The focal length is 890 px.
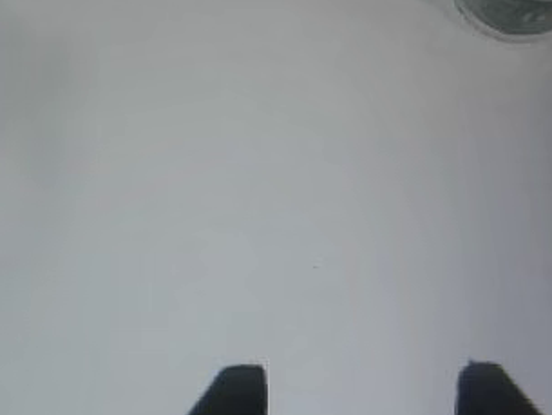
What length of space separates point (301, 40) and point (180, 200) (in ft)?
0.291

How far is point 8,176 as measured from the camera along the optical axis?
16.10 inches

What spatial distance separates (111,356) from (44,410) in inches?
1.50

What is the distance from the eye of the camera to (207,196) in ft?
1.303

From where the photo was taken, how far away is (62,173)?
15.97 inches

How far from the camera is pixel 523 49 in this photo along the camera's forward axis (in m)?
0.381

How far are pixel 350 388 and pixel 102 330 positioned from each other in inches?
4.43

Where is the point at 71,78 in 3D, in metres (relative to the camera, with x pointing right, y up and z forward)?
(-0.091, 0.057, 0.406)

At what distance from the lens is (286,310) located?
0.392 meters

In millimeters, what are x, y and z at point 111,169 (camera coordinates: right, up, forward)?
(-73, 17, 403)

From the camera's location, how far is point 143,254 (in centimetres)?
40.1

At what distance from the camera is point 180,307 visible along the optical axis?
1.306 ft

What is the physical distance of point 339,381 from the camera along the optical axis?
0.389m

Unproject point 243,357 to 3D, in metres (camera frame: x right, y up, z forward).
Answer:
(-0.014, -0.066, 0.394)

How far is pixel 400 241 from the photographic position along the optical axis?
0.386m

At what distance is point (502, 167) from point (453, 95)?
0.038 metres

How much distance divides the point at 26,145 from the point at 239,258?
0.355 ft

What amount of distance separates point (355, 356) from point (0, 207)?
171mm
